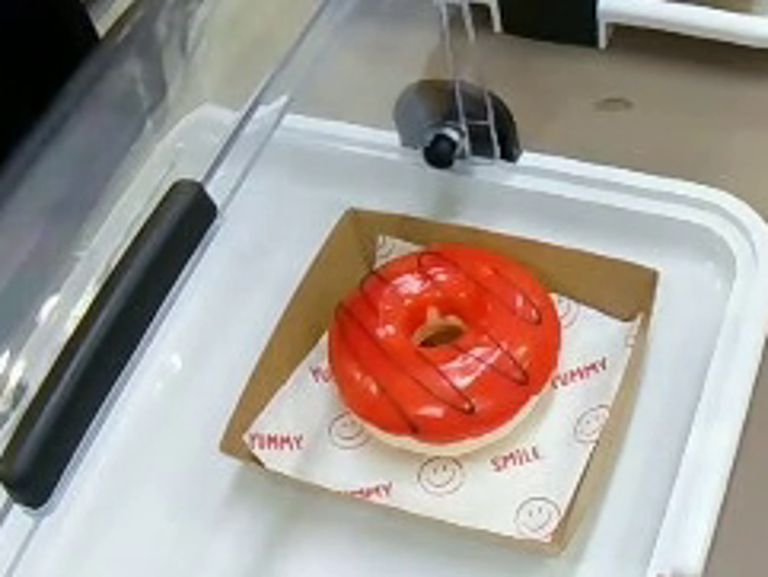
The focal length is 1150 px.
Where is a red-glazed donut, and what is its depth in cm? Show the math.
Position in the image: (444, 345)
Edge pixels: (329, 347), (559, 347)
Span in the image = 559 - 329 = 230 px
Actual span ~ 9.1 cm
Depth = focal length * actual span / span in the image = 1150 * 9.1 / 230 = 45.5 cm
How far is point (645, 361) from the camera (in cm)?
46.7
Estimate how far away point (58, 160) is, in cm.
34.9
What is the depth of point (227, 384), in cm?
48.8
